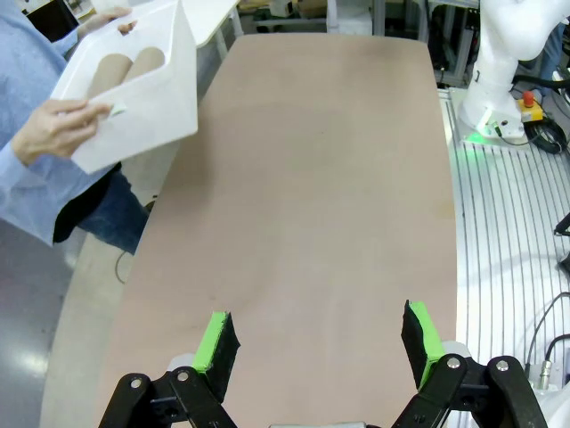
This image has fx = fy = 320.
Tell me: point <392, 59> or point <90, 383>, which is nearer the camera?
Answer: point <392, 59>
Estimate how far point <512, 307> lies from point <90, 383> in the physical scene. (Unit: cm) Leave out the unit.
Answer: 185.1
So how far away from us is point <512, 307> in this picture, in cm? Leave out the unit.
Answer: 57.4
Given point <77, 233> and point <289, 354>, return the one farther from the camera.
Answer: point <77, 233>
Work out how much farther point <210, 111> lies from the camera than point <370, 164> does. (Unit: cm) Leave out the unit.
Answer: 14.2
